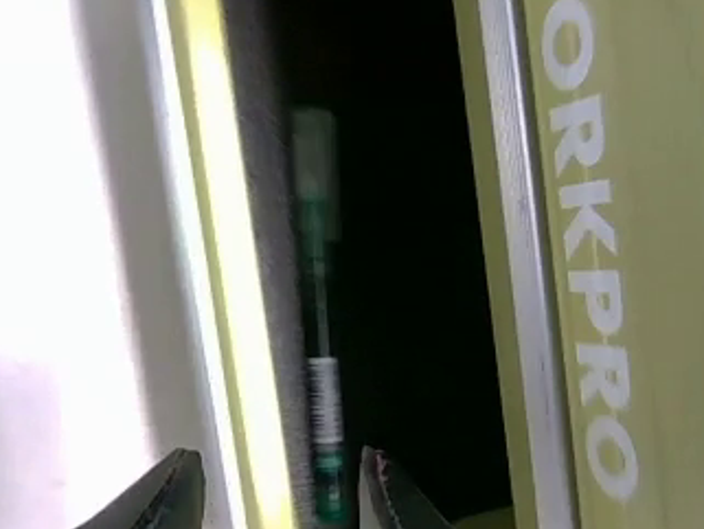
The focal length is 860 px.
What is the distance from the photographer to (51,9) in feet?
0.970

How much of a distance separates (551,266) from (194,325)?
0.102 m

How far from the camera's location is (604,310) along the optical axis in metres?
0.177

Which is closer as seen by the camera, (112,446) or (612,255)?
(612,255)

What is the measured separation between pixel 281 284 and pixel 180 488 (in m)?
0.175

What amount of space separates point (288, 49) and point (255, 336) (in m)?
0.112

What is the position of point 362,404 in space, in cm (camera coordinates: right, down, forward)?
(0.4, 5.0, 30.2)

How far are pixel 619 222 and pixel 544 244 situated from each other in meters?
0.029

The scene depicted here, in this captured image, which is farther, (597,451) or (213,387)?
(213,387)

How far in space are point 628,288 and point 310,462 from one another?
0.524ft

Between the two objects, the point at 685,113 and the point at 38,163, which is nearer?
the point at 685,113

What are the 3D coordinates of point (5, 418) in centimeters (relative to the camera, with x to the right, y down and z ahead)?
(-11.9, 5.2, 28.5)

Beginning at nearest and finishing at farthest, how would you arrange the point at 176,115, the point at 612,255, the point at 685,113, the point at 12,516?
the point at 685,113 → the point at 612,255 → the point at 176,115 → the point at 12,516

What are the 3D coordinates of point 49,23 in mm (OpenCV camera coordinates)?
(-102, -80, 295)

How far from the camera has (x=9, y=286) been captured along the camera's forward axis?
28.7 cm

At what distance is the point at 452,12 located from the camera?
31.6 cm

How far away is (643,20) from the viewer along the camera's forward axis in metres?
0.158

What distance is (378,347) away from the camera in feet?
1.003

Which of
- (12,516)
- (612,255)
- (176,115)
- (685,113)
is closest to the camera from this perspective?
(685,113)

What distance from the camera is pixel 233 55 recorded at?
29.4cm

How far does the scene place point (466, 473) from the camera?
31.9cm

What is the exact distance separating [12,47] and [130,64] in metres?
0.039

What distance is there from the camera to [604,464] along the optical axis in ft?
0.600
